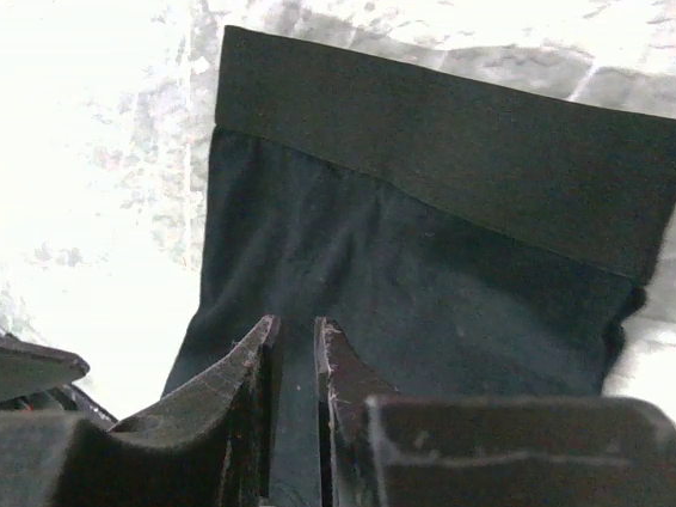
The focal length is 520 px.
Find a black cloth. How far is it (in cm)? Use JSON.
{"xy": [442, 206], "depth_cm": 16.5}
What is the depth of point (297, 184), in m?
0.201
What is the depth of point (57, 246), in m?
0.361
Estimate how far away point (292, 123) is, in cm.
19.1
